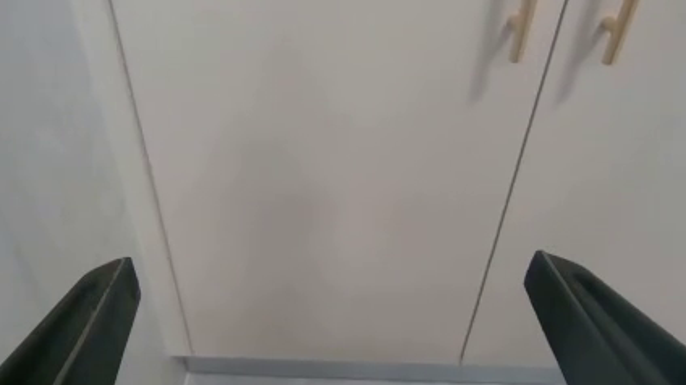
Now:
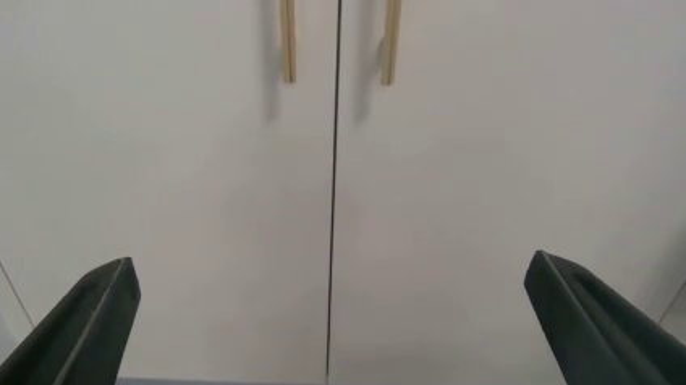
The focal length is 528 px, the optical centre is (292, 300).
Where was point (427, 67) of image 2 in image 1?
[639, 50]
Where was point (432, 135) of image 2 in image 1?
[626, 116]
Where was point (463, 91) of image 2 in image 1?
[667, 73]
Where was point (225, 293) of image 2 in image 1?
[384, 272]
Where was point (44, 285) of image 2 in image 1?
[206, 263]
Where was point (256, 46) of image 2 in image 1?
[482, 27]
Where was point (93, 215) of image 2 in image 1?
[275, 193]
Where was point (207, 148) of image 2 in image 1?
[407, 126]
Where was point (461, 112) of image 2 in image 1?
[659, 94]
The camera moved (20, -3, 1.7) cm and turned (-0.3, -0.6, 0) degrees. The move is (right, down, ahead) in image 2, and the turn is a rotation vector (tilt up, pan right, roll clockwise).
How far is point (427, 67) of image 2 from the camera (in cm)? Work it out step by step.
Same point in image 1: (639, 50)
Lens distortion: too large to triangulate
Depth ≈ 43.7 cm
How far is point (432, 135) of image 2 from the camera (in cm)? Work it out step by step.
Same point in image 1: (626, 116)
Lens distortion: too large to triangulate
Depth ≈ 47.9 cm
